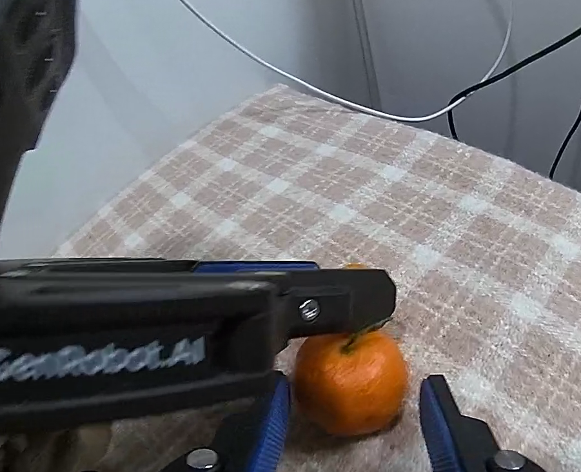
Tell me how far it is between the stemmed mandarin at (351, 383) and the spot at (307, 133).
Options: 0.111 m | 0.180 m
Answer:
0.180 m
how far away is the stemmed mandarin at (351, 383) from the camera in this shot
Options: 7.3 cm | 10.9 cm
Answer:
10.9 cm
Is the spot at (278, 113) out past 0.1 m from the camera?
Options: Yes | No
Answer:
Yes
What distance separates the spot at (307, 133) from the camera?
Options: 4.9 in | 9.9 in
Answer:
9.9 in
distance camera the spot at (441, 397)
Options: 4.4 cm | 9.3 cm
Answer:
9.3 cm
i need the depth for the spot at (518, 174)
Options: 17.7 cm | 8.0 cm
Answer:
17.7 cm
